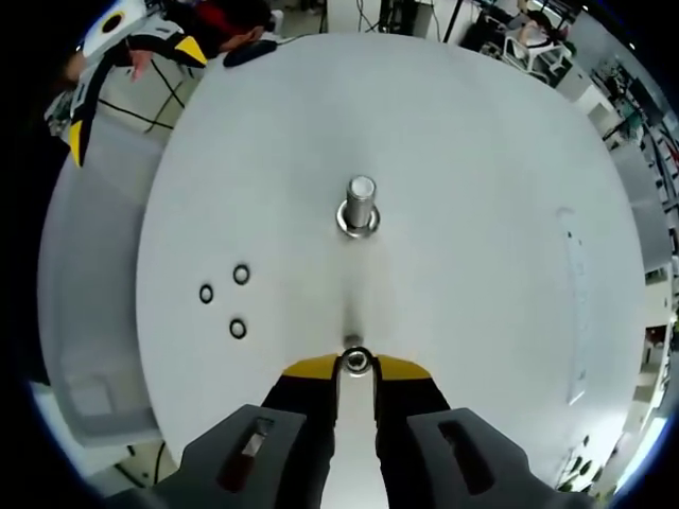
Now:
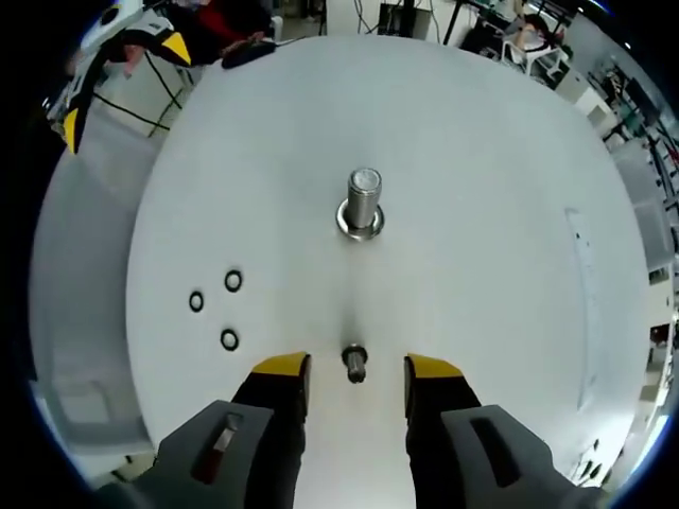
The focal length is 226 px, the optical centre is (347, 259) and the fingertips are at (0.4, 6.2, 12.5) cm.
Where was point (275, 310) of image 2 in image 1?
[280, 302]
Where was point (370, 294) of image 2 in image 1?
[368, 289]
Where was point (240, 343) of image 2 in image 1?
[247, 332]
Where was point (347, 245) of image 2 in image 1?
[346, 243]
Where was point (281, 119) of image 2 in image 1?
[282, 120]
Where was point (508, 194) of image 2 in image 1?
[500, 194]
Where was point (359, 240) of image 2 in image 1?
[357, 238]
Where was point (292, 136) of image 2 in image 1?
[293, 137]
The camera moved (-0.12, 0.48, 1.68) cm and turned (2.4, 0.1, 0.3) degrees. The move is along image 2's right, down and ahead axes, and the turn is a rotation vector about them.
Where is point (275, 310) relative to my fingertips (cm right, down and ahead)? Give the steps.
In image 1: (280, 302)
Lens distortion: small
Without the rotation = (280, 302) rotated by (-2.4, -0.1, -0.3) degrees = (279, 312)
Shift in x = 279 - 275 = 4 px, too small to triangulate
Estimated depth ≈ 16.8 cm
Right of the camera ≈ -5.7 cm
Down from the camera ≈ 4.0 cm
Offset = (right, down, depth) - fingertips = (-5.7, 4.0, 16.8) - (0.4, 6.2, 12.5) = (-6.1, -2.2, 4.3) cm
Would closing now pinch that exact spot? no
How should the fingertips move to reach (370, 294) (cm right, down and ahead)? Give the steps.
In image 1: (368, 289)
Lens distortion: small
Without the rotation = (368, 289) rotated by (-2.4, -0.1, -0.3) degrees = (368, 299)
Shift in y = 299 - 294 = 5 px, too small to triangulate
Estimated depth ≈ 17.1 cm
Right of the camera = (x - centre x) × depth / focal length = (370 - 347) × 17.1 / 226 = 1.7 cm
Down from the camera = (y - centre y) × depth / focal length = (294 - 259) × 17.1 / 226 = 2.6 cm
Offset = (right, down, depth) - fingertips = (1.7, 2.6, 17.1) - (0.4, 6.2, 12.5) = (1.3, -3.6, 4.6) cm
Would closing now pinch that exact spot? no
